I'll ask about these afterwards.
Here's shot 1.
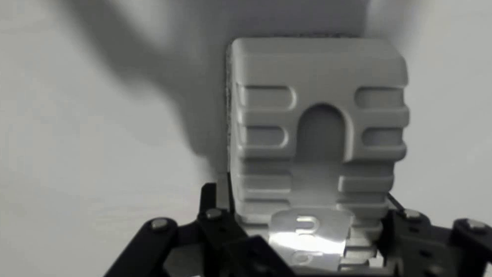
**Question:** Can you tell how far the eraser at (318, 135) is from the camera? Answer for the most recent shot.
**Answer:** 11.7 centimetres

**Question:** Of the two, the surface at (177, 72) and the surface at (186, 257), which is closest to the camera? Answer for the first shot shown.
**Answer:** the surface at (186, 257)

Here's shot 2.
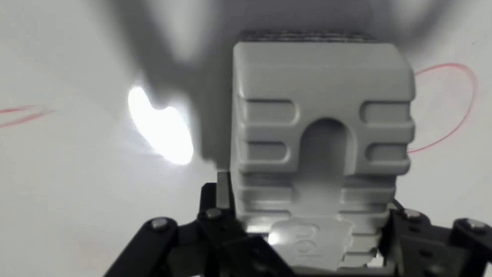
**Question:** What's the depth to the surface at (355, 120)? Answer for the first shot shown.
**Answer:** 11.4 centimetres

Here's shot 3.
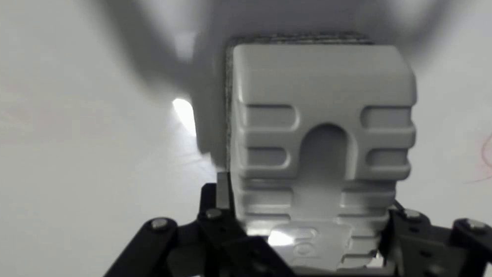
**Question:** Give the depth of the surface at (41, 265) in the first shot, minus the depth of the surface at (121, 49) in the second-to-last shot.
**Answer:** 8.3 centimetres

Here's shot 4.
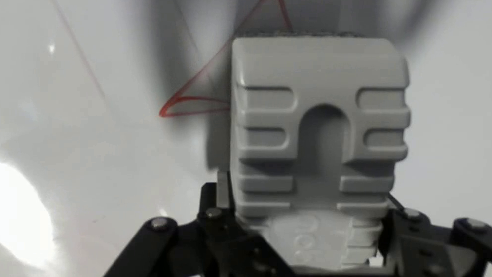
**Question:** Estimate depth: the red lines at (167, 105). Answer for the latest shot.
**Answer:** 14.7 centimetres

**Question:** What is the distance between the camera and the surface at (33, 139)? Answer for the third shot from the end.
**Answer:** 15.3 centimetres

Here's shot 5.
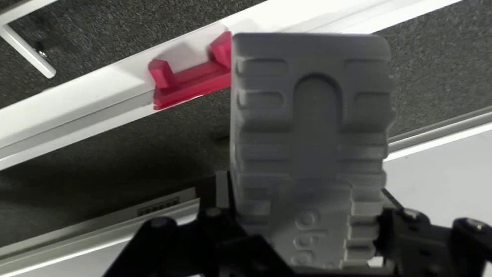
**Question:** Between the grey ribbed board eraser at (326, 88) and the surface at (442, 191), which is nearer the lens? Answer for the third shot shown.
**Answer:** the grey ribbed board eraser at (326, 88)

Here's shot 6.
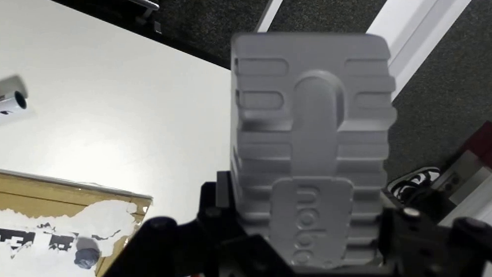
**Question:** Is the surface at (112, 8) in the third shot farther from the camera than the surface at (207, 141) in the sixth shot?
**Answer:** no

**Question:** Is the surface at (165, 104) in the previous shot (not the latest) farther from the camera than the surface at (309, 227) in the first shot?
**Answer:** yes

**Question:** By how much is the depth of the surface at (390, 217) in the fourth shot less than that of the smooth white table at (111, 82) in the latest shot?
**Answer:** 19.6 centimetres

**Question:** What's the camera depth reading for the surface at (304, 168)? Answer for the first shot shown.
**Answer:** 12.1 centimetres

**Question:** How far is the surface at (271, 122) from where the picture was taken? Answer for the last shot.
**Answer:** 12.2 centimetres

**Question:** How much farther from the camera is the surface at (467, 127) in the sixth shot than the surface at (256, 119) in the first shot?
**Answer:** 161.9 centimetres

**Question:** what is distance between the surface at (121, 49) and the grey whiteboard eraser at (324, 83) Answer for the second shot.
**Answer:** 8.1 centimetres

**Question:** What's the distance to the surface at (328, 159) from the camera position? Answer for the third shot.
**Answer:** 11.7 centimetres

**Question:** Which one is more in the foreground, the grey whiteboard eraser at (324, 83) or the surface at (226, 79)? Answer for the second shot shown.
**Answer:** the grey whiteboard eraser at (324, 83)

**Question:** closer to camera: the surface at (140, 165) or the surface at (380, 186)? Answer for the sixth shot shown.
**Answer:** the surface at (380, 186)

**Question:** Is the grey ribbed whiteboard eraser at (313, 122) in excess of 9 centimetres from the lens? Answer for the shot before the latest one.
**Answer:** yes

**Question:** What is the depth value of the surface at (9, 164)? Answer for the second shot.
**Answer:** 15.9 centimetres

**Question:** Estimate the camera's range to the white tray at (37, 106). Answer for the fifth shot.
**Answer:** 48.1 centimetres

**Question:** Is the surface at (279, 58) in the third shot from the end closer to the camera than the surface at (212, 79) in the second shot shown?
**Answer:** yes

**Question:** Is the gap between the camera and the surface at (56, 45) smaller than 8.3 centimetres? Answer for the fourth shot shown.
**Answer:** no

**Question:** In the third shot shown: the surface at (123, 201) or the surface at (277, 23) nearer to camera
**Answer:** the surface at (277, 23)

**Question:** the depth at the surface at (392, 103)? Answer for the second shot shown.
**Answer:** 11.4 centimetres

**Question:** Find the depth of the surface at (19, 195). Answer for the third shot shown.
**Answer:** 18.2 centimetres

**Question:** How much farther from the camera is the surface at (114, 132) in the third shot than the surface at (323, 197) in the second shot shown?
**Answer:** 3.9 centimetres

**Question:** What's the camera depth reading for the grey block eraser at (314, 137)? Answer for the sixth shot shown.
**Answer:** 12.5 centimetres

